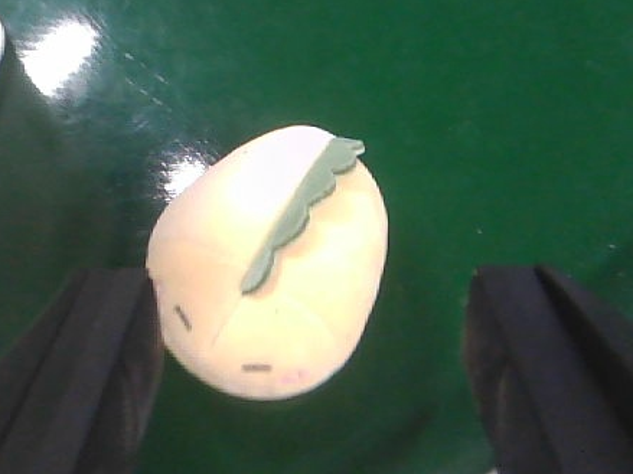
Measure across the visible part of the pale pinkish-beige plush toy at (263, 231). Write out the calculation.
Physical size ≈ 8.5 cm
Opposite edges: (242, 146), (303, 390)
Apparent size = √((303 − 242)² + (390 − 146)²) = 252 px
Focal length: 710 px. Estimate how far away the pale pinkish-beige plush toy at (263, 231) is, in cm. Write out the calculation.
Depth = focal length × physical size / apparent size = 710 × 8.5 / 252 = 23.9 cm
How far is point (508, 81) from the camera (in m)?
0.331
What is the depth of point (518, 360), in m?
0.089
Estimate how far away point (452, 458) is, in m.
0.256
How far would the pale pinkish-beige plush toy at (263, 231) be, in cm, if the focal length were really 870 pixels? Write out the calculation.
Depth = focal length × physical size / apparent size = 870 × 8.5 / 252 = 29.3 cm
